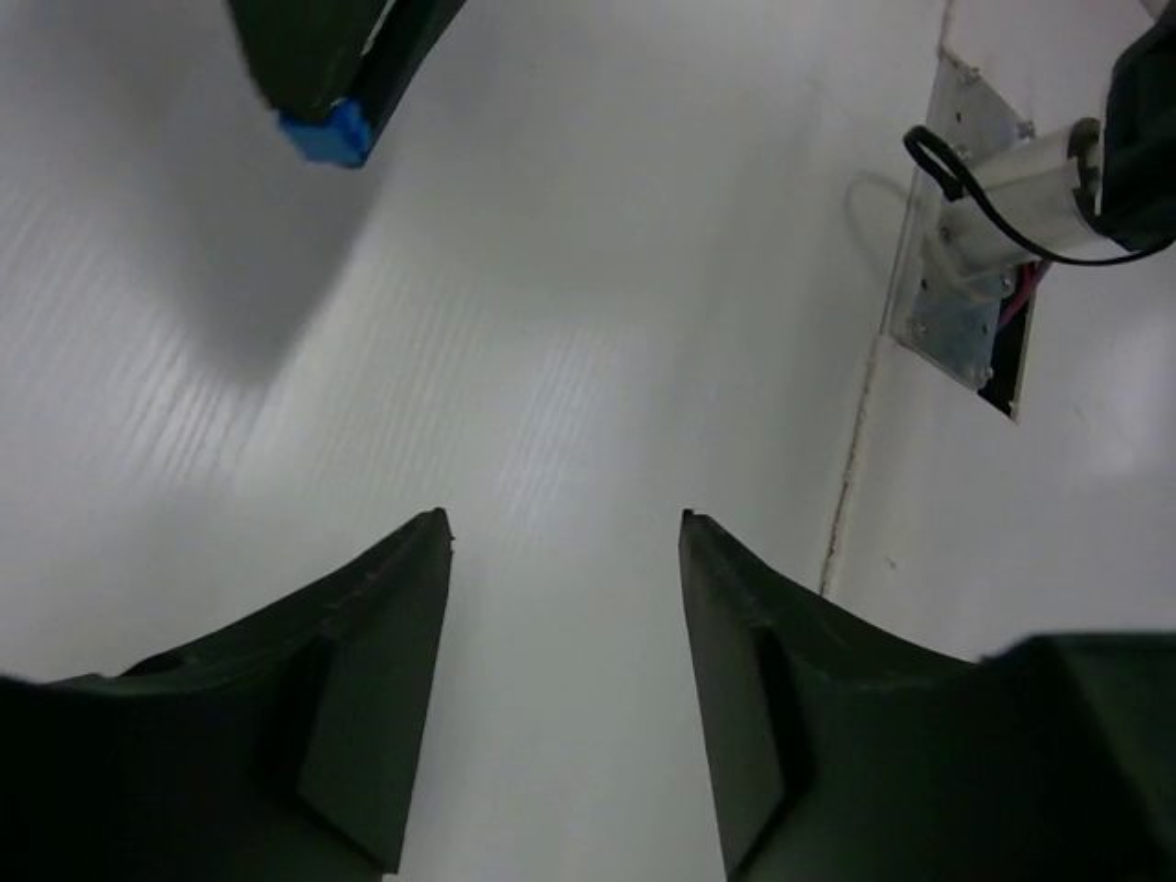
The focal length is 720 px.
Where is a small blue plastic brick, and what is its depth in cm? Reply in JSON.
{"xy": [340, 138], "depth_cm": 11.9}
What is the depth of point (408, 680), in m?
0.119
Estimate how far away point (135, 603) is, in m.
0.227
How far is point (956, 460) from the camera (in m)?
0.427
